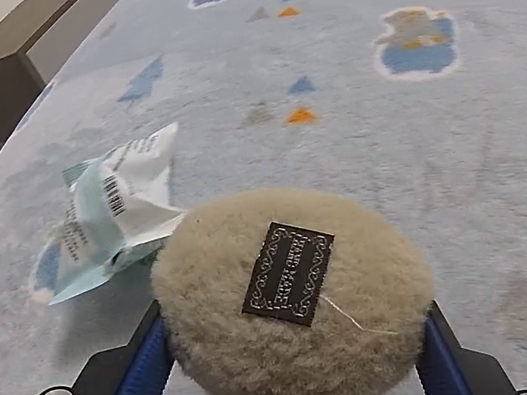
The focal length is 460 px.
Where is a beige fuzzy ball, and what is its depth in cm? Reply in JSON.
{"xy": [272, 368], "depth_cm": 9.6}
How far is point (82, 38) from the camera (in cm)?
85.0
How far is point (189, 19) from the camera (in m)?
0.387
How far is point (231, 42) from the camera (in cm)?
33.6
